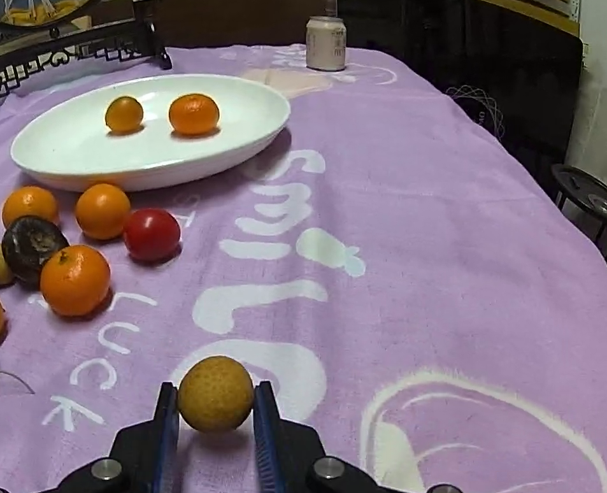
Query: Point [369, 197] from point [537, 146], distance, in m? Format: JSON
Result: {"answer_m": 1.395}
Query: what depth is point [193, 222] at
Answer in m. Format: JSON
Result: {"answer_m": 0.244}
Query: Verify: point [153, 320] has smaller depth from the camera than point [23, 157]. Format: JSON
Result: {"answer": true}
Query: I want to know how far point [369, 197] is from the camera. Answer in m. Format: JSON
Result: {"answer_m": 0.273}
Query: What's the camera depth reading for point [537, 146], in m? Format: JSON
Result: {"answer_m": 1.291}
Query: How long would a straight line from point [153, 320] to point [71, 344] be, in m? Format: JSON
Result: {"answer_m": 0.043}
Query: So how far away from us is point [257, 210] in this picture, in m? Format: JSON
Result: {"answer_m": 0.254}
